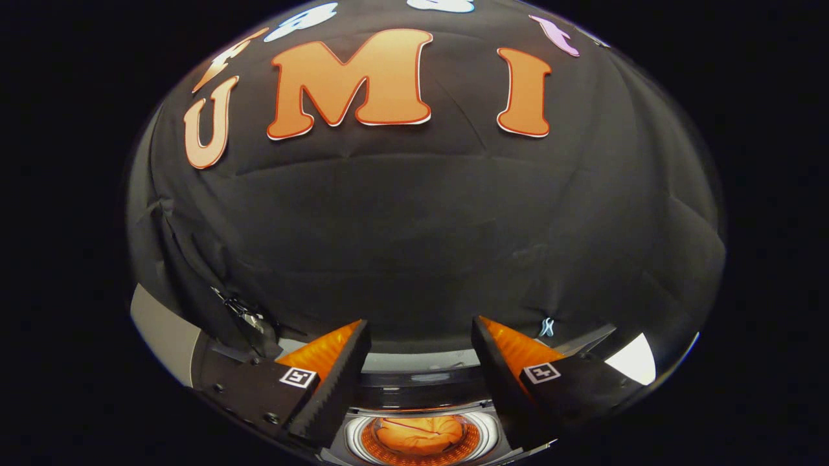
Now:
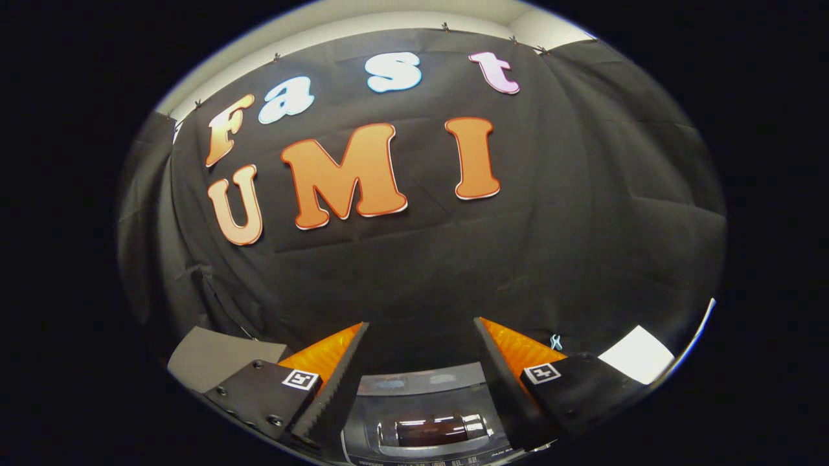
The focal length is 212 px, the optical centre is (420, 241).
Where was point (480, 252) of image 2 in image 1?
[508, 204]
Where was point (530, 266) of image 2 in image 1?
[554, 234]
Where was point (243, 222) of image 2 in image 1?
[208, 140]
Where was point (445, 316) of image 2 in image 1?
[443, 277]
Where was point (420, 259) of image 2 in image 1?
[430, 197]
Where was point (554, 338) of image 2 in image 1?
[547, 321]
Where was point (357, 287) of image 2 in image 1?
[336, 226]
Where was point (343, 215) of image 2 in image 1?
[334, 121]
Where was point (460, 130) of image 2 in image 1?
[515, 60]
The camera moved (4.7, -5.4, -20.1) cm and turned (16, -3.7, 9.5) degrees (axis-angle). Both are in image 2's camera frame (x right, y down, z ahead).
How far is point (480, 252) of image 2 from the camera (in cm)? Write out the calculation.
Match in image 1: (508, 204)
Lens distortion: too large to triangulate
Depth by eye ≈ 74.1 cm
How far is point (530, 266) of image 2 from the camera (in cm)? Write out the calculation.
Match in image 1: (554, 234)
Lens distortion: too large to triangulate
Depth by eye ≈ 78.7 cm
